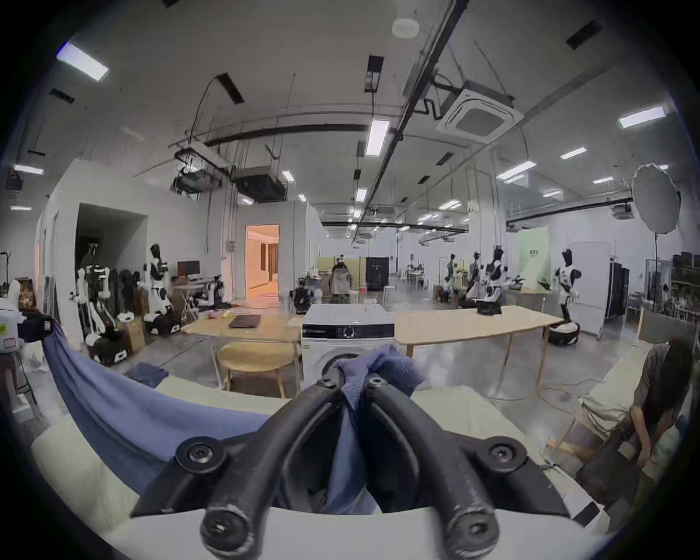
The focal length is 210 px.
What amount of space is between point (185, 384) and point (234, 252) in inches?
236.29

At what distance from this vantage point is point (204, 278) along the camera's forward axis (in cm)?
496.5

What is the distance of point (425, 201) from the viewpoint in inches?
309.34

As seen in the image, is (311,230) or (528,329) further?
(311,230)

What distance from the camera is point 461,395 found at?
84.6 centimetres

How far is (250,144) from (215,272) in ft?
14.01

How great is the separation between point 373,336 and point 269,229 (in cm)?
624.6

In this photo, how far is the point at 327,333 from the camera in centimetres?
123.2

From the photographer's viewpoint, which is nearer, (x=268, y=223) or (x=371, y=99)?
(x=371, y=99)

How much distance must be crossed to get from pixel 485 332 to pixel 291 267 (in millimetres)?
5662

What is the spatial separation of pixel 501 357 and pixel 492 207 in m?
5.13

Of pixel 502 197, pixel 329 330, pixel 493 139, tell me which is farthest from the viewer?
pixel 502 197

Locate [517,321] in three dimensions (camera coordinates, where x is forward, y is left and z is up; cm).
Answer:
(144.6, -150.7, -36.7)

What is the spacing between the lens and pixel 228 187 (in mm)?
5193

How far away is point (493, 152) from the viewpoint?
502.5cm

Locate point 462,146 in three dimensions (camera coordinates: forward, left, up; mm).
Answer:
(5139, -3634, 4336)

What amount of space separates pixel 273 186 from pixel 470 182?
19.993 ft

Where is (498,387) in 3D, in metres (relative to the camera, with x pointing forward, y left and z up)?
(1.605, -1.540, -1.109)

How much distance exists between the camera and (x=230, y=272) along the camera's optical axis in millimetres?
5751

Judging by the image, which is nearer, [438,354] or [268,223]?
[438,354]

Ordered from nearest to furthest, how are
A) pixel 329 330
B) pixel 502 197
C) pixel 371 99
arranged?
pixel 329 330 → pixel 371 99 → pixel 502 197

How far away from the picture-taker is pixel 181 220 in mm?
4241

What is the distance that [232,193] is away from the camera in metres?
5.48
